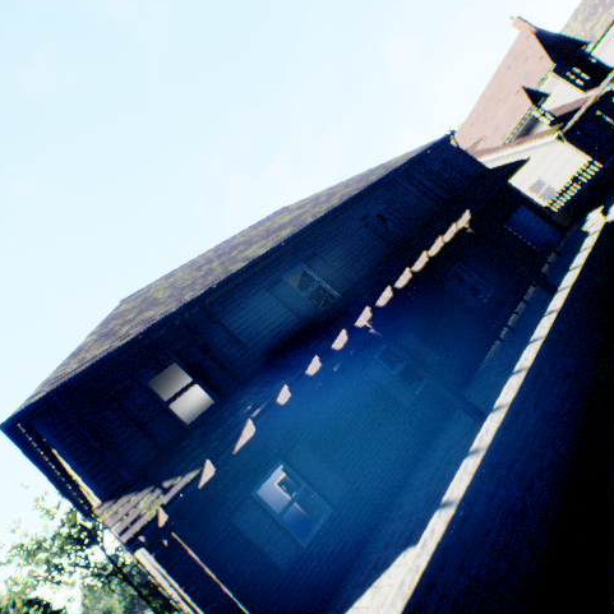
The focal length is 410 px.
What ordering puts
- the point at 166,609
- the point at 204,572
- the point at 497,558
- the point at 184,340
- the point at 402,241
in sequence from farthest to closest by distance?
the point at 166,609
the point at 402,241
the point at 184,340
the point at 204,572
the point at 497,558

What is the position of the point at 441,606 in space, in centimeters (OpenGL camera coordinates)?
(123, -277, -358)

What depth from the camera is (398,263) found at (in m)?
13.0

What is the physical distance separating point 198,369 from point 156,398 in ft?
3.89

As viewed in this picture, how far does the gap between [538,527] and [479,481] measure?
763 mm

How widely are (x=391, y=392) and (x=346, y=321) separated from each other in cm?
232

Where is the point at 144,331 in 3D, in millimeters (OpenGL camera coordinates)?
(-3794, -588, -9458)

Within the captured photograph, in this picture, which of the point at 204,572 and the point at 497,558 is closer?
the point at 497,558

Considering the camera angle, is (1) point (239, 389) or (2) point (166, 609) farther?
(2) point (166, 609)

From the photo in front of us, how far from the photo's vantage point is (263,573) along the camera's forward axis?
298 inches

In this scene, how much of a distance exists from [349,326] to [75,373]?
6327 mm

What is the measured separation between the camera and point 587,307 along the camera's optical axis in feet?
22.9

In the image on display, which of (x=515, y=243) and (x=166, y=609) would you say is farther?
(x=166, y=609)

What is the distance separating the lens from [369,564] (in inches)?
288

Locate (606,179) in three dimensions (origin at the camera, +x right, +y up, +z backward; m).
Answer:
(12.00, 5.05, -17.01)

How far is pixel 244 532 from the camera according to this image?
7880 millimetres

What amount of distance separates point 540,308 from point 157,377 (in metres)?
10.9

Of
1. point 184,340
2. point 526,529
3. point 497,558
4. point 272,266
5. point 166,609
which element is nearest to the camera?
point 497,558

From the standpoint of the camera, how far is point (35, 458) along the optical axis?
29.8ft

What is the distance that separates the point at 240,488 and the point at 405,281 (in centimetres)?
566

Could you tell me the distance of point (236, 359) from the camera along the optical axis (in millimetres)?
10204

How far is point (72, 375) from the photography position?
28.3ft

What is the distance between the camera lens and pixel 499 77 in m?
36.9
